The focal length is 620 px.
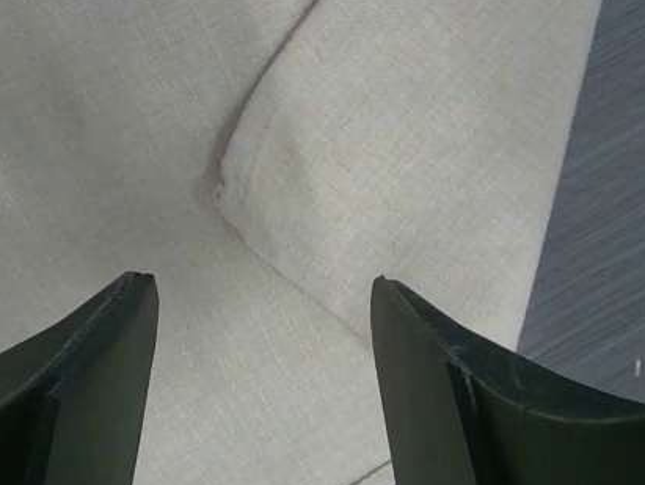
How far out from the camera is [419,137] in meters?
0.202

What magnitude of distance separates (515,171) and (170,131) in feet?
0.389

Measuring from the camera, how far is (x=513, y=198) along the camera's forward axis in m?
0.220

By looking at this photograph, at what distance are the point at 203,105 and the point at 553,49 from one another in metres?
0.119

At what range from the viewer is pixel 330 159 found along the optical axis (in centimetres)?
19.3

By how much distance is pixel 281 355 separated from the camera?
0.686 ft

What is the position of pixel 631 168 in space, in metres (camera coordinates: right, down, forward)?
(0.116, -0.028, 0.239)

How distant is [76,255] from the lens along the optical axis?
173 mm

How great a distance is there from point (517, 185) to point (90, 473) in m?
0.171

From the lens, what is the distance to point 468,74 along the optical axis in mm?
199

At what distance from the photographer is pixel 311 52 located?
0.586ft

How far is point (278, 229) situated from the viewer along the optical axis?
0.636ft

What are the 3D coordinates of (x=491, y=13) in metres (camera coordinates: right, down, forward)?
(0.053, -0.072, 0.196)

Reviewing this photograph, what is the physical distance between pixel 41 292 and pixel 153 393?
0.160ft

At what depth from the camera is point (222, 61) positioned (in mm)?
171

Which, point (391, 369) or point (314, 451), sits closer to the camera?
point (391, 369)

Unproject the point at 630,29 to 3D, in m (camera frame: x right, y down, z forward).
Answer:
(0.107, -0.074, 0.219)

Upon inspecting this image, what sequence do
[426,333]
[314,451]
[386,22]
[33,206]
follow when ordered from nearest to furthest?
[426,333]
[33,206]
[386,22]
[314,451]

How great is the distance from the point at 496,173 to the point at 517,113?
0.82 inches

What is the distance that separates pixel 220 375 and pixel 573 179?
14.4cm

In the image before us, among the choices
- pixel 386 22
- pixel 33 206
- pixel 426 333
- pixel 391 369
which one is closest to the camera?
pixel 426 333

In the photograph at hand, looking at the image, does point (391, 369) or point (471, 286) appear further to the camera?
point (471, 286)
